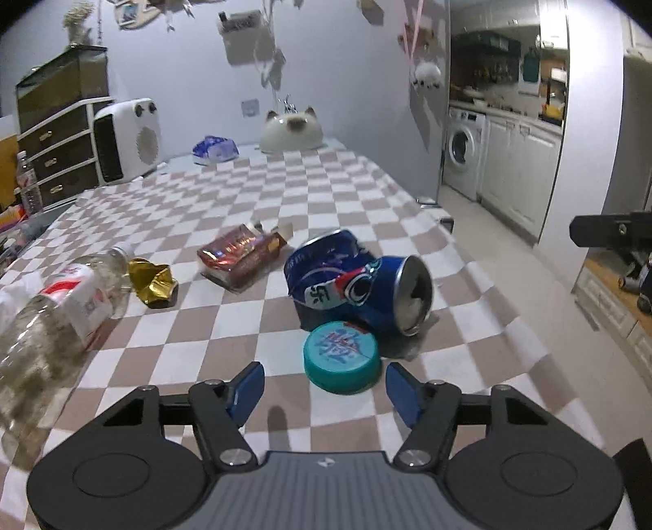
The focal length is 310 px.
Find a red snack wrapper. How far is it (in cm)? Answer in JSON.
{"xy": [241, 257], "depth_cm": 27.0}
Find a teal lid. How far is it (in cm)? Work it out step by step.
Location: (341, 356)
Edges: (303, 361), (379, 354)
Apparent span = sqrt((379 - 303)**2 + (361 - 354)**2) = 76 px
Actual span ~ 4.8 cm
Distance = focal length * actual span / apparent span = 310 * 4.8 / 76 = 19.6 cm
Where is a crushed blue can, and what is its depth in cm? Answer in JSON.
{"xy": [359, 285], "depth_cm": 19.3}
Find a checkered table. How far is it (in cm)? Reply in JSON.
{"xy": [326, 192], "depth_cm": 46.1}
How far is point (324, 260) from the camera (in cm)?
22.5
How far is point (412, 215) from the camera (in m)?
0.38
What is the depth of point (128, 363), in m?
0.20
